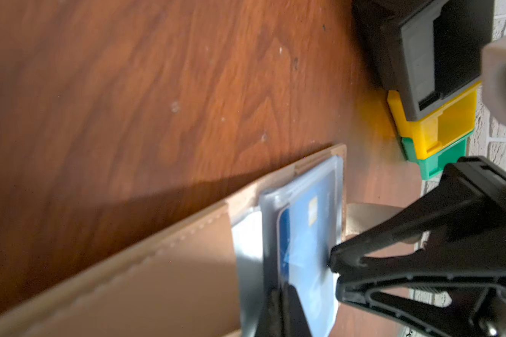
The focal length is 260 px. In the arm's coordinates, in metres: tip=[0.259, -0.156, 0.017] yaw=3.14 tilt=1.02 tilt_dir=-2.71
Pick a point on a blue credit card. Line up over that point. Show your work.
Blue credit card: at (309, 242)
Going straight down, the gripper lands at: (257, 289)
Offset right in the picture ≈ 0.030 m
Offset up in the picture ≈ 0.008 m
Picture right, in the arm's axes = (cos(yaw), sin(yaw)) = (cos(3.14), sin(3.14)) = (-1.000, 0.002)
Picture up, in the arm's axes = (-sin(yaw), cos(yaw)) = (-0.002, -1.000)
Move = offset right × picture right + offset up × picture up = 0.030 × (-1.000, 0.002) + 0.008 × (-0.002, -1.000) = (-0.030, -0.008) m
Goal = tip + move = (0.259, -0.156) + (-0.030, -0.008) = (0.229, -0.164) m
Distance to move = √((-0.030)² + (-0.008)²) = 0.031 m
Lined up before the move (within 0.02 m)? 0.031 ≥ 0.02, so no
